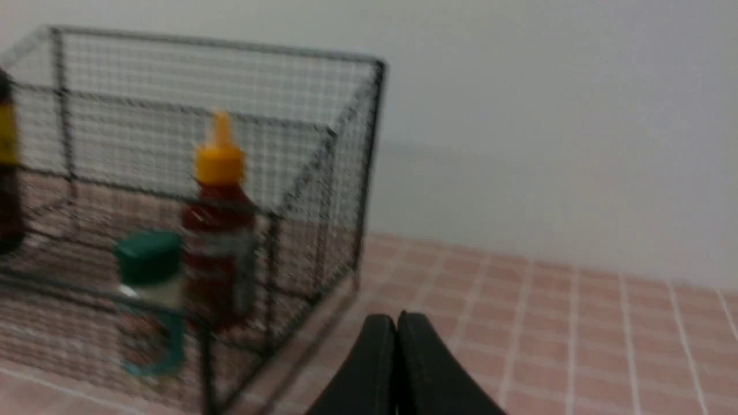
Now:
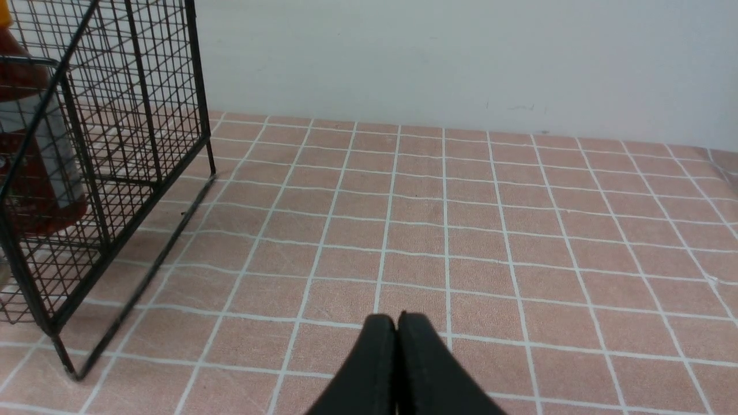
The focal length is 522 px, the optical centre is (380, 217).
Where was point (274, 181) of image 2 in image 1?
[407, 303]
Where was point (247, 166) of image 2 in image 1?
[385, 285]
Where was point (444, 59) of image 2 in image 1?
[583, 208]
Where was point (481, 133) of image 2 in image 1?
[616, 282]
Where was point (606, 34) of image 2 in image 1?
out of view
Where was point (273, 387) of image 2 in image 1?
out of view
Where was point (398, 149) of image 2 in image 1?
[527, 287]
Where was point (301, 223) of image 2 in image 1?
hidden
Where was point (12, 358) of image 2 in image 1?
out of view
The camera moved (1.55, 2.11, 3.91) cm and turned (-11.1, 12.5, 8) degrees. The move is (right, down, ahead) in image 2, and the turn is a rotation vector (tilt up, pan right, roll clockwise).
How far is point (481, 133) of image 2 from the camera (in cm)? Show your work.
Match in image 1: (616, 282)
Lens distortion: small
Corrected for the turn = (616, 282) rotated by (11.1, -12.5, -8) degrees = (489, 156)
Shift in y = 156 − 133 = 23 px
Pixels from centre = 156 − 217 = -61 px
Depth = (focal length × move down − pixels from centre × move ahead) / shift = (522 × 2.11 − (-61) × 3.91) / 23 = (1101.42 − (-238.51)) / 23 = 1339.93 / 23 = 58.3 cm
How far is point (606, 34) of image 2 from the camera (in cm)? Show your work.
Match in image 1: out of view, so can't triangulate
Depth by eye ≈ 52.5 cm
